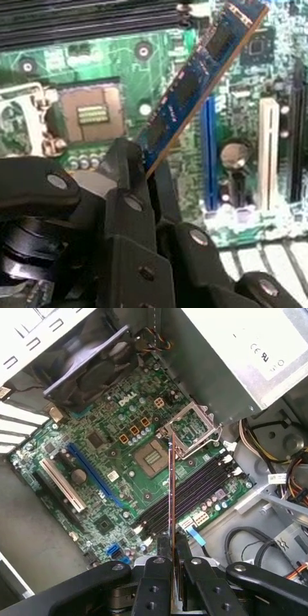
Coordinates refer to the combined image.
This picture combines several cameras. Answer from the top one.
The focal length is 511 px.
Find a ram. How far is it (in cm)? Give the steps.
Location: (200, 86)
Endpoints: (144, 153), (251, 0)
Size in pixels = √((251 − 144)² + (153 − 0)²) = 187 px
True size ≈ 5.2 cm
Depth = focal length × true size / size in pixels = 511 × 5.2 / 187 = 14.2 cm
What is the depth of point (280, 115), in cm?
34.1
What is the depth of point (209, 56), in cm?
14.6
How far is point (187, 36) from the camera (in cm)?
32.1
